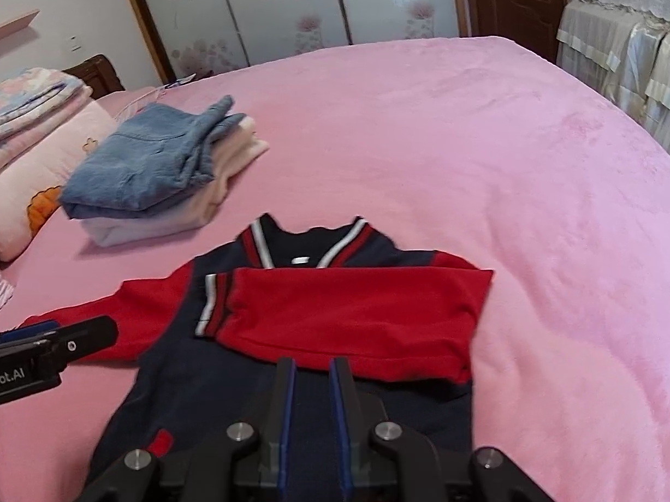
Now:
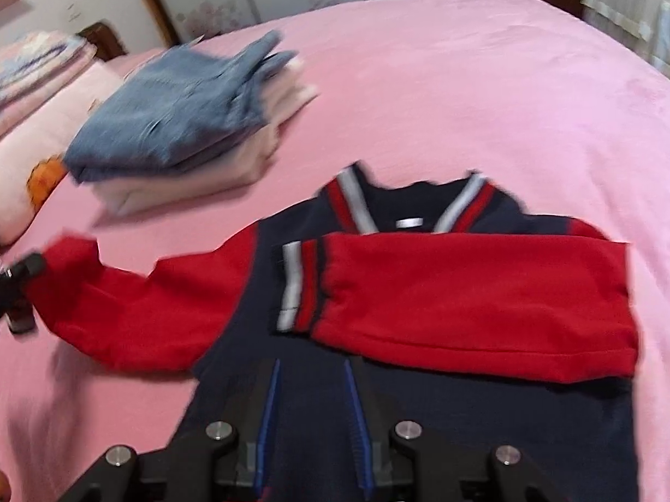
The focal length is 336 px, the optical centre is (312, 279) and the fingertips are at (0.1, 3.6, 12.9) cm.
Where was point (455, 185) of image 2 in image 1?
[343, 229]
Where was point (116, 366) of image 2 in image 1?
[86, 357]
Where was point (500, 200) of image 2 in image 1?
[375, 240]
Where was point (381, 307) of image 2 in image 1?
[265, 321]
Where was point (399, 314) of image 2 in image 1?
[275, 326]
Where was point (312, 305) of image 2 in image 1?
[218, 318]
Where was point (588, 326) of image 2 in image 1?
[414, 338]
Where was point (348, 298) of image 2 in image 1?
[243, 314]
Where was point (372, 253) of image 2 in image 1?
[263, 282]
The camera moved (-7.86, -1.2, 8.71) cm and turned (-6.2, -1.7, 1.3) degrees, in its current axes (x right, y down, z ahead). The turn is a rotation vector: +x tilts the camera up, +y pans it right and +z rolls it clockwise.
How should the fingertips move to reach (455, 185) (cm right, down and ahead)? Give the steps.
Same point in image 1: (343, 229)
Lens distortion: too large to triangulate
Depth ≈ 25.5 cm
Right of the camera ≈ 12.0 cm
Down from the camera ≈ -7.9 cm
Offset = (right, down, depth) − fingertips = (12.0, -7.9, 25.5) − (0.1, 3.6, 12.9) = (11.9, -11.5, 12.6) cm
If I closed now, would that point be between the fingertips? no
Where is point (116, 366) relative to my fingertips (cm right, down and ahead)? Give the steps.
Same point in image 1: (86, 357)
Lens distortion: too large to triangulate
Depth ≈ 24.2 cm
Right of the camera ≈ -16.6 cm
Down from the camera ≈ 7.3 cm
Offset = (right, down, depth) − fingertips = (-16.6, 7.3, 24.2) − (0.1, 3.6, 12.9) = (-16.7, 3.7, 11.3) cm
If I closed now, would that point be between the fingertips? no
